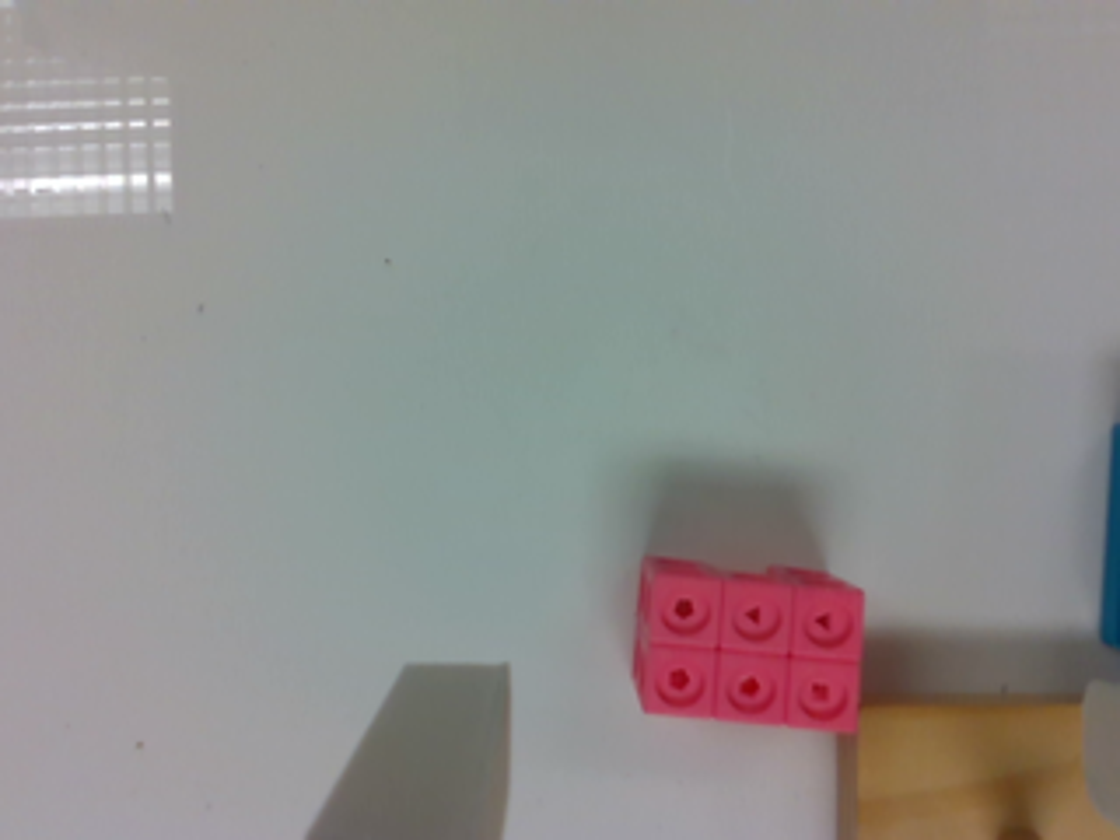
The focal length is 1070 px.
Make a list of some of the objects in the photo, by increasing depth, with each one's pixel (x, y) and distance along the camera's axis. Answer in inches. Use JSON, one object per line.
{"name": "pink cube block", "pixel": [680, 600], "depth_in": 11.7}
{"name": "pink cube block", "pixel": [757, 614], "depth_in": 11.7}
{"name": "pink cube block", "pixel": [750, 687], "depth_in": 11.7}
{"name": "pink cube block", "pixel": [827, 624], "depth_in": 11.7}
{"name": "pink cube block", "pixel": [670, 680], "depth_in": 11.7}
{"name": "pink cube block", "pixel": [824, 694], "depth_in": 11.8}

